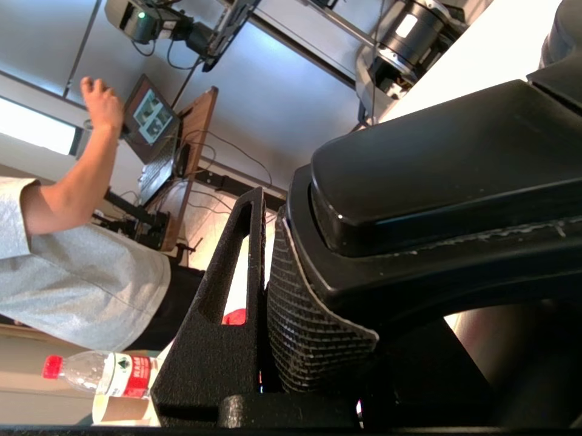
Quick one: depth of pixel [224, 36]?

1.17 m.

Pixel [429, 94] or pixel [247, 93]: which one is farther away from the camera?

Pixel [247, 93].

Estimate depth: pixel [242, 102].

1.70 m.

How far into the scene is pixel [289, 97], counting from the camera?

1.72 m.

